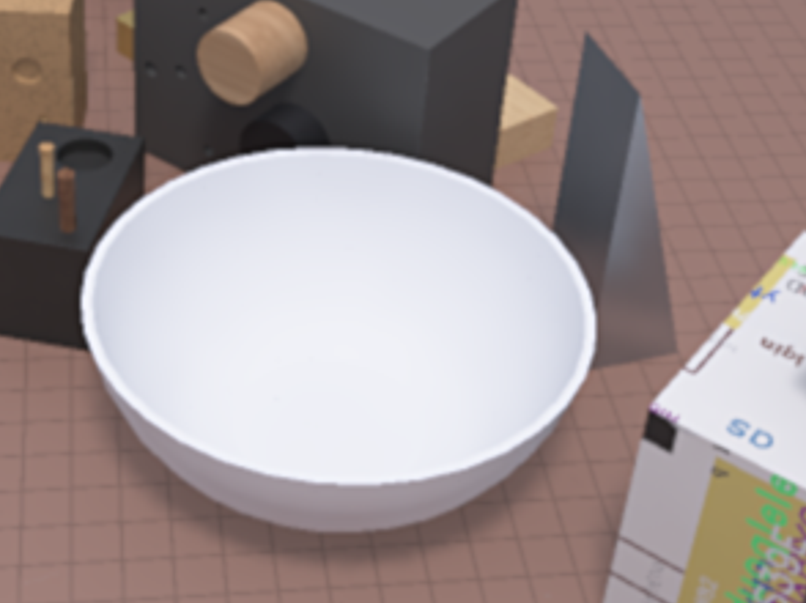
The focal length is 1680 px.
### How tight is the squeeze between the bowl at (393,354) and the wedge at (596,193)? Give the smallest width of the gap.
0.7 inches

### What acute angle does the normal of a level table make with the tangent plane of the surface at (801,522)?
0°

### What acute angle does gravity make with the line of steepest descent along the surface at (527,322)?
28°

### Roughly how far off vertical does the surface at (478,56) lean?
0°

